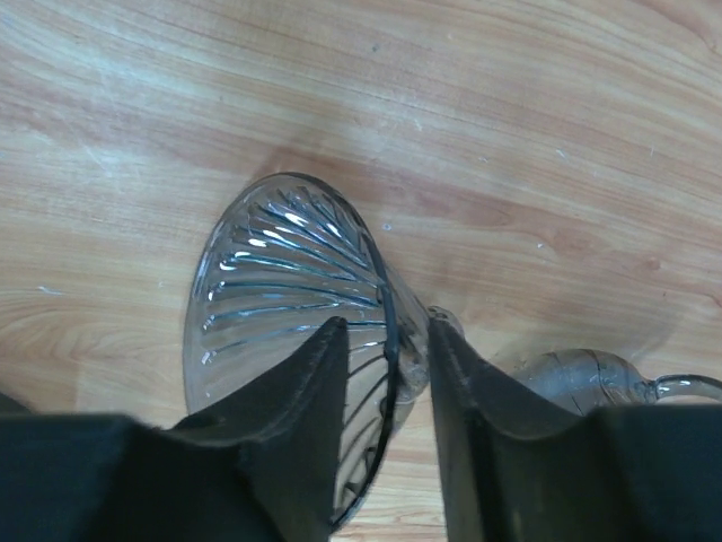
From where this photo was taken, how far away is point (x=295, y=68)?
15.8 cm.
Please report the distance between the lens and point (x=557, y=79).
17.3 cm.
Quick one: depth of point (x=201, y=496)?
4.4 cm.
how far between point (x=88, y=255) and point (x=201, y=496)
16.0 cm.
As seen in the photo, which lies farther from the camera: point (x=0, y=429) or point (x=343, y=212)?
Point (x=343, y=212).
Tell me the distance between the camera and point (x=88, y=255).
17.8 cm.
